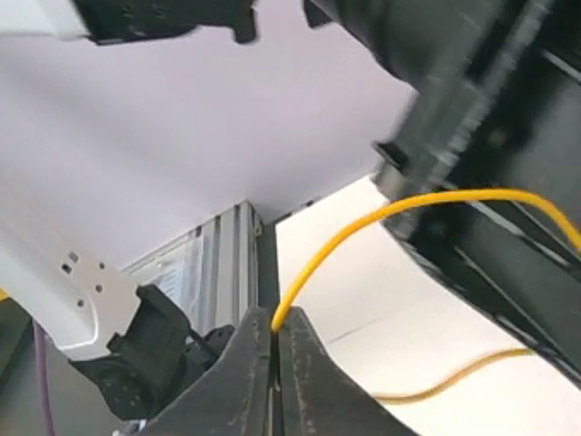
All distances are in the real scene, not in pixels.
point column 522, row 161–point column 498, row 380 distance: 33 cm.
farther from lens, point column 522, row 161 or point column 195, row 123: Point column 195, row 123.
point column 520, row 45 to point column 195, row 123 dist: 64 cm.
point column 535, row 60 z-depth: 16 cm.
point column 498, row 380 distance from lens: 46 cm.
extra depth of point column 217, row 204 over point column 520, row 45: 68 cm.
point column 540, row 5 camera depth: 15 cm.
